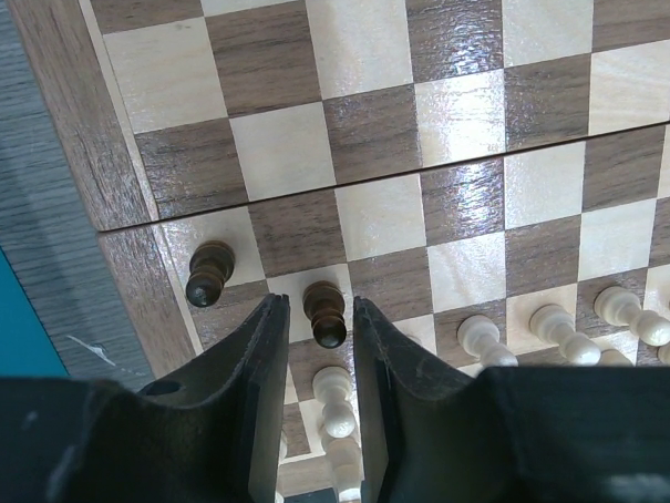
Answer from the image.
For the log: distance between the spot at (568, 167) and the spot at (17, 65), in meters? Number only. 0.20
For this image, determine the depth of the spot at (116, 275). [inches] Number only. 6
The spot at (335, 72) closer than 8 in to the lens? yes
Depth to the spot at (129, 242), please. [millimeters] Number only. 149
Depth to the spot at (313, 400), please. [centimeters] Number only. 18
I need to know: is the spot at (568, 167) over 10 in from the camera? no
